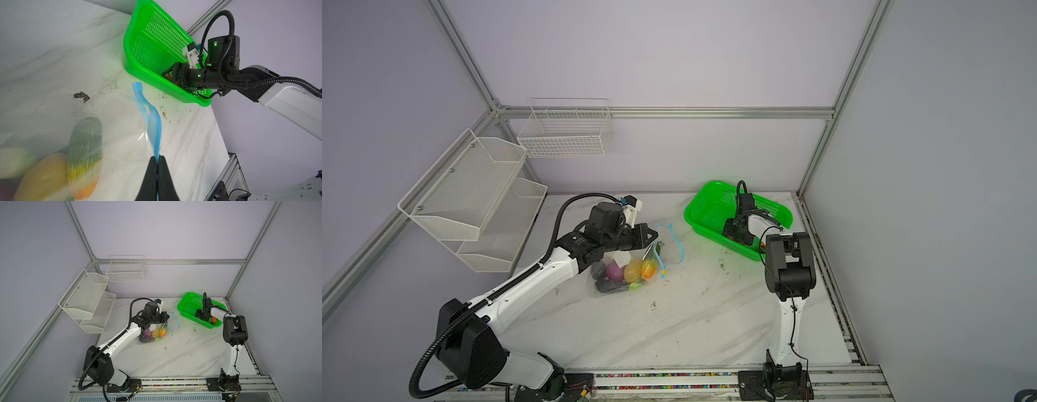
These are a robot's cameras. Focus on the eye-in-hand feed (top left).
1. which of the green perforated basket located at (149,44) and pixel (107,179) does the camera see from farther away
the green perforated basket located at (149,44)
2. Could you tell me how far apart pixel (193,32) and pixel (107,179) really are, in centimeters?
78.1 centimeters
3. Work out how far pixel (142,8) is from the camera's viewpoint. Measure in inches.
14.1 inches
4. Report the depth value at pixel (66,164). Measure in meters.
0.198 meters
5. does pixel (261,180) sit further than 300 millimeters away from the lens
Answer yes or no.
yes
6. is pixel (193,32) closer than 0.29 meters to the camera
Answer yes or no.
no
